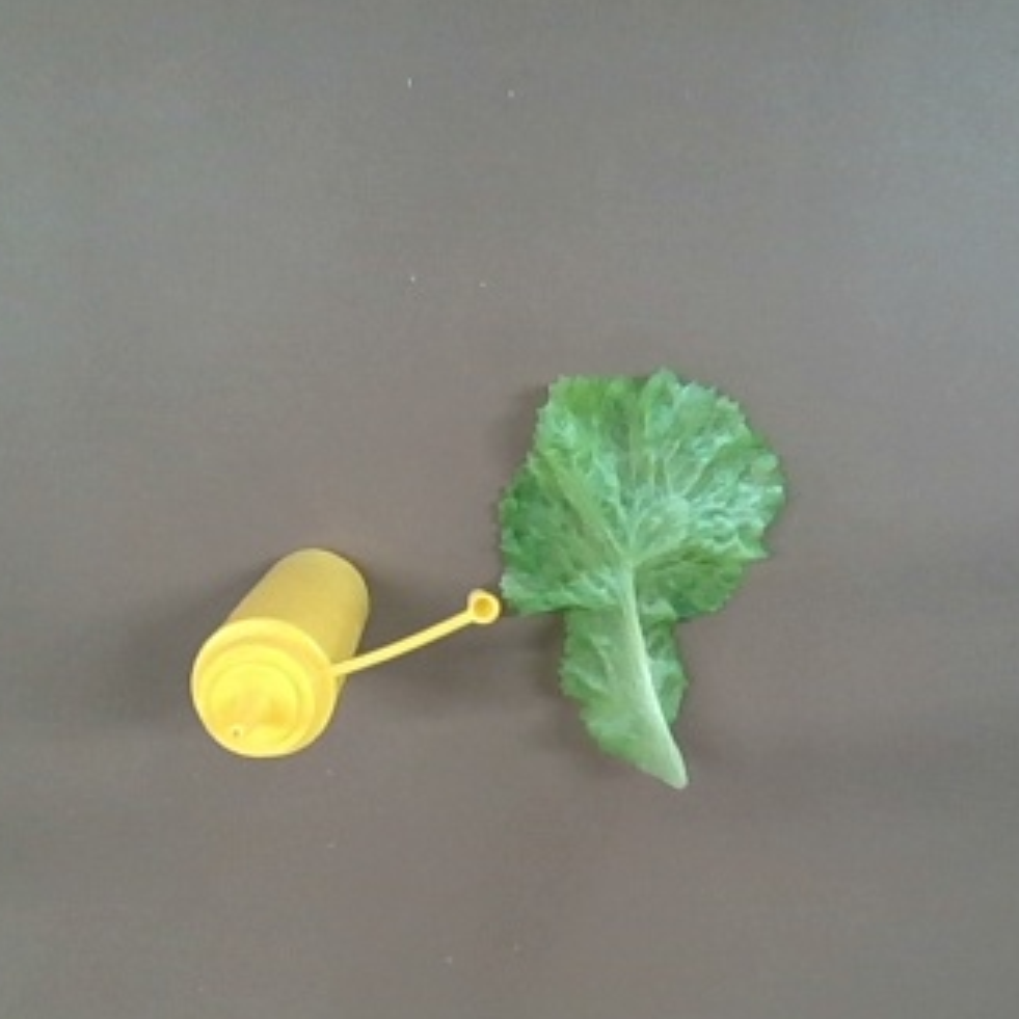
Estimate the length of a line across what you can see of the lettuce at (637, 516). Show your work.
True size ≈ 14.0 cm
Edges: (574, 699), (684, 381)
Size in the image = √((684 − 574)² + (699 − 381)²) = 336 px
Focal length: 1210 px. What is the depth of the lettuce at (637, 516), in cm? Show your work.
Distance = focal length × true size ÷ size in the image = 1210 × 14.0 ÷ 336 = 50.4 cm
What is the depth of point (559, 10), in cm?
46.4
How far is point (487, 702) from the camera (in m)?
0.540
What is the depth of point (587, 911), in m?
0.568
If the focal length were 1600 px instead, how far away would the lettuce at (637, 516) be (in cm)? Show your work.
Distance = focal length × true size ÷ size in the image = 1600 × 14.0 ÷ 336 = 66.7 cm
